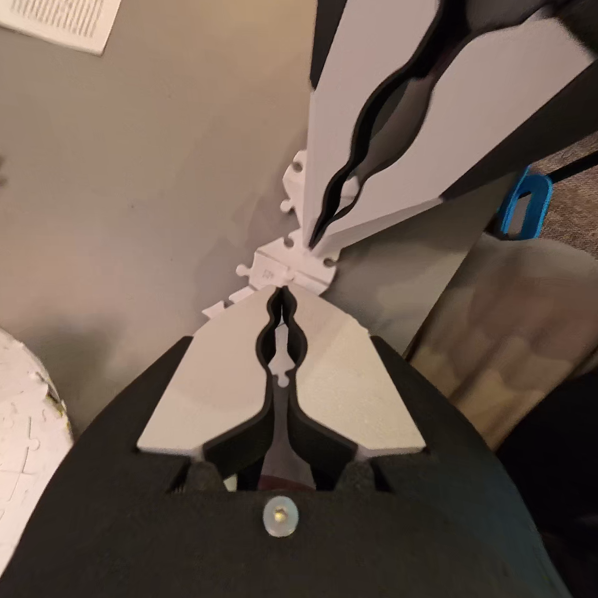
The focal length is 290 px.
How far back from the lens is the printed instruction sheet seen at <45, 2>?
Options: 2 in | 1 in | 4 in | 6 in
Answer:
6 in
How far back from the lens is the blue clip seen at <524, 207>?
Options: 116 in | 25 in | 53 in | 11 in
Answer:
25 in
How far back from the lens is the surface at <31, 389>?
Options: 5 in | 4 in | 2 in
Answer:
5 in
How far back from the lens is the surface at <261, 171>?
Options: 50 in | 6 in | 13 in | 25 in
Answer:
6 in
How far back from the lens is the surface at <136, 128>?
Options: 22 in | 6 in | 12 in | 3 in
Answer:
6 in
How far back from the lens is the surface at <291, 314>?
Options: 4 in | 2 in
Answer:
4 in
